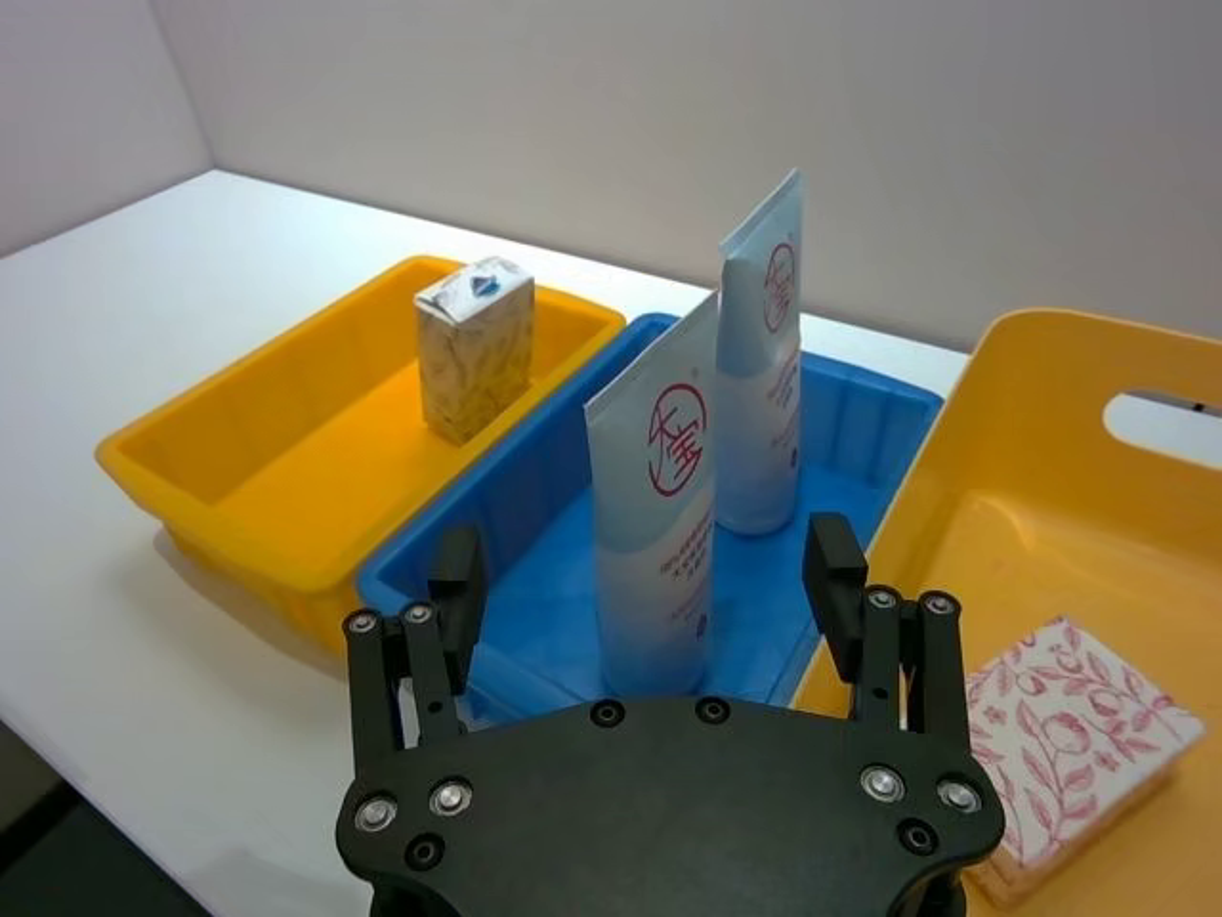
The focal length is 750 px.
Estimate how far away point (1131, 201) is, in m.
0.41
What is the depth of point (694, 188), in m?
0.55
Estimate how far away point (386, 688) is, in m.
0.14
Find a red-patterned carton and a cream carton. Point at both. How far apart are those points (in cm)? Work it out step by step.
Red-patterned carton: pixel (1070, 734), depth: about 27.6 cm
Cream carton: pixel (472, 344), depth: about 40.2 cm
Offset in the image plane: about 29.4 cm
Depth offset = 40.2 - 27.6 = 12.6 cm
Total distance = sqrt(offset in the image plane^2 + depth offset^2) = sqrt(29.4^2 + 12.6^2) = 32.0 cm
